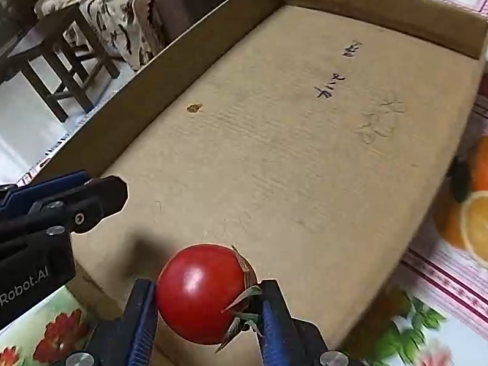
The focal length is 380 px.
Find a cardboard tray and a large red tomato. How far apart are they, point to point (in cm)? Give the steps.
Cardboard tray: pixel (296, 132), depth ≈ 23.1 cm
Large red tomato: pixel (201, 278), depth ≈ 11.2 cm
Offset in the image plane ≈ 8.7 cm
Depth offset = 23.1 − 11.2 = 11.9 cm
Straight-line distance = √(offset in the image plane² + depth offset²) = √(8.7² + 11.9²) = 14.7 cm
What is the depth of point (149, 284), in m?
0.115
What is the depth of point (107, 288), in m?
0.215
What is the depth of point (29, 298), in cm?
10.2
